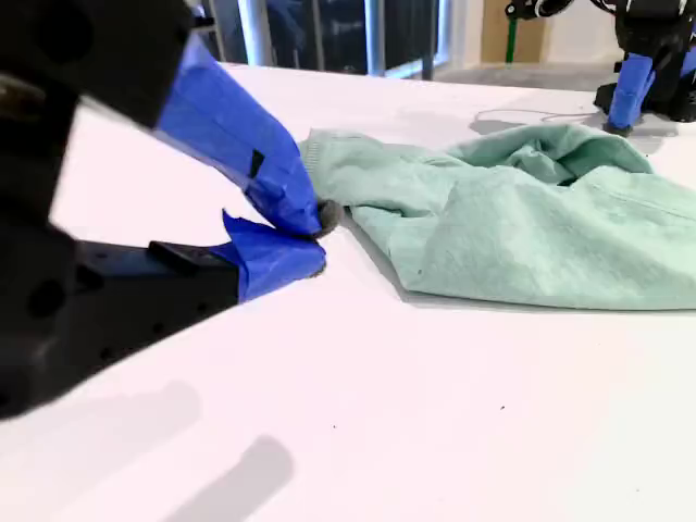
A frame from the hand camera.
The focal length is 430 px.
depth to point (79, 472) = 12 cm
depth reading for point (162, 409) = 14 cm
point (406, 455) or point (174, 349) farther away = point (174, 349)
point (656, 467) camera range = 11 cm
